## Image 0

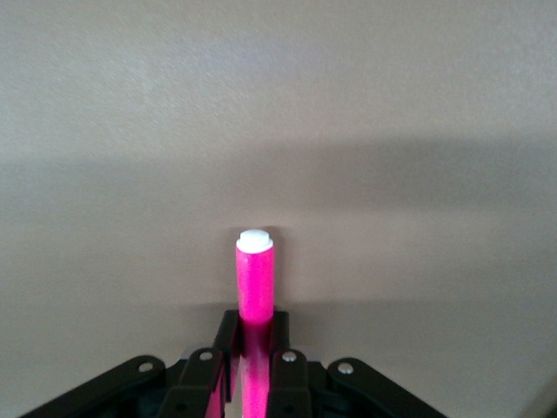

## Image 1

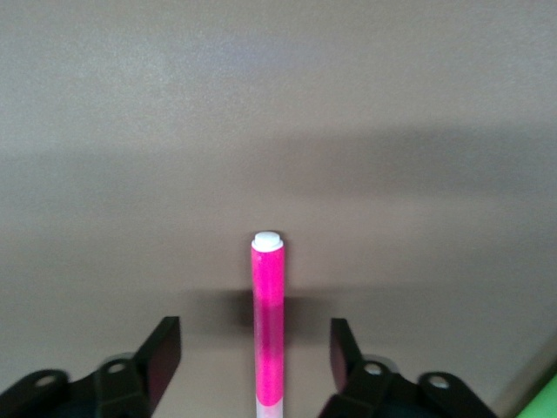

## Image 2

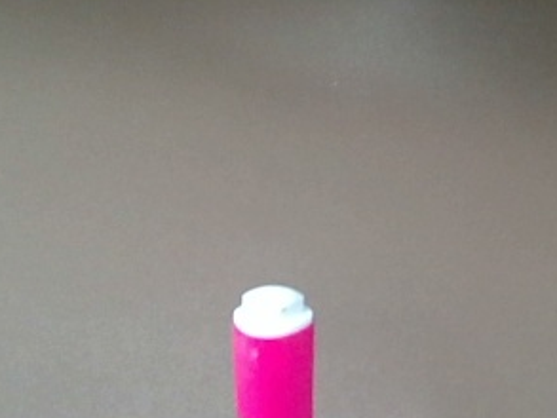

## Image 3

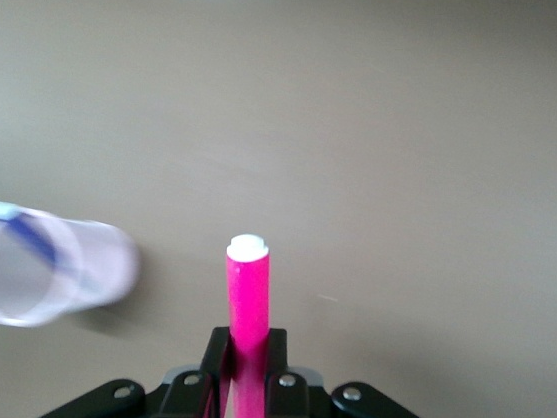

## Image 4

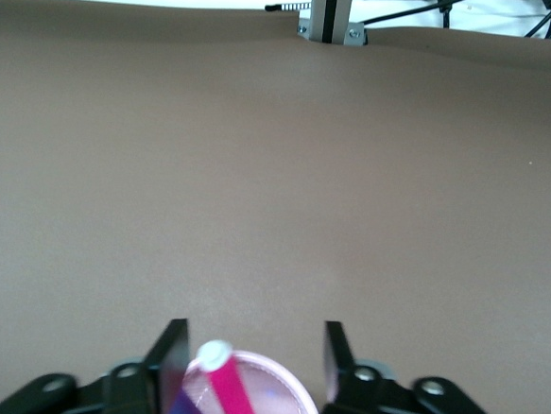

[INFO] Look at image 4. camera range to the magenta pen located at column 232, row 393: 17 cm
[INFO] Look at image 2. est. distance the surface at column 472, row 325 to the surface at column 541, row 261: 5 cm
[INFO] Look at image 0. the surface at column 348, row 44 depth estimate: 13 cm
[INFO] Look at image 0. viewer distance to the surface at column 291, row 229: 15 cm
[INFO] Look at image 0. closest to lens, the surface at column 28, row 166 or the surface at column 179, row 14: the surface at column 179, row 14
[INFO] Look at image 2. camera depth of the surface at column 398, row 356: 33 cm
